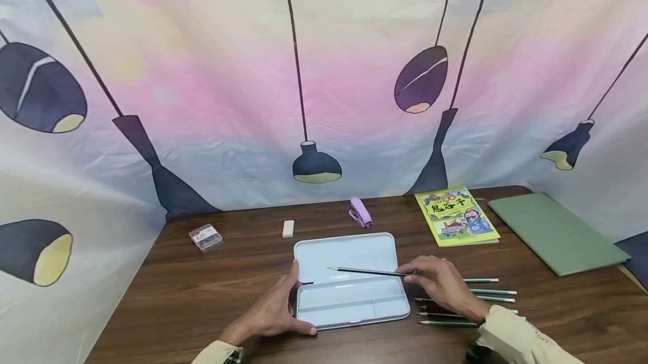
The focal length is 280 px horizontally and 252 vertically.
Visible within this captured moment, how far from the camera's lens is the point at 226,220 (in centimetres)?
73.8

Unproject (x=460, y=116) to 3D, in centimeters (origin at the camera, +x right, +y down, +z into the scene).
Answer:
(28.9, -15.4, 56.7)

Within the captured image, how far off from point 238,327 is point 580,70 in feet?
2.505

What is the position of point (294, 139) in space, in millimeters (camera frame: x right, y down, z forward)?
(-57, -95, 572)

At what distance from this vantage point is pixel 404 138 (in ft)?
1.900

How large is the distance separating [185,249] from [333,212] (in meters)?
0.350

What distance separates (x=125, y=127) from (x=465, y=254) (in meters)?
0.712

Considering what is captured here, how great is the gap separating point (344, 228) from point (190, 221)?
0.395 meters

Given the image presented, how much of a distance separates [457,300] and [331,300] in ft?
0.729

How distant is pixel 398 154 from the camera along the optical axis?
0.607m

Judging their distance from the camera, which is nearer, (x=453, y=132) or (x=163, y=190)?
(x=453, y=132)

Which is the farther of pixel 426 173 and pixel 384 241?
pixel 426 173

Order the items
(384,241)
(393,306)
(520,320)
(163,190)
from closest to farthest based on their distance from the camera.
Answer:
1. (520,320)
2. (393,306)
3. (384,241)
4. (163,190)

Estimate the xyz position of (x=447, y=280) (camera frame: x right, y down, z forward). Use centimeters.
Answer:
(19.3, 17.1, 41.1)

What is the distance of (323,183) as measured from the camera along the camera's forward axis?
2.266 ft

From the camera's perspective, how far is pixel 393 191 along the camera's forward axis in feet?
2.426

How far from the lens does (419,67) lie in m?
0.464

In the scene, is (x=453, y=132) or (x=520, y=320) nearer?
(x=520, y=320)

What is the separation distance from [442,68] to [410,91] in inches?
2.73

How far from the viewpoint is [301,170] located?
2.133 ft

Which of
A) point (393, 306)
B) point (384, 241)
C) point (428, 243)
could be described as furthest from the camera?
point (428, 243)

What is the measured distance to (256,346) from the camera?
467 mm

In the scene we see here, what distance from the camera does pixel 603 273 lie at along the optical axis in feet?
1.650
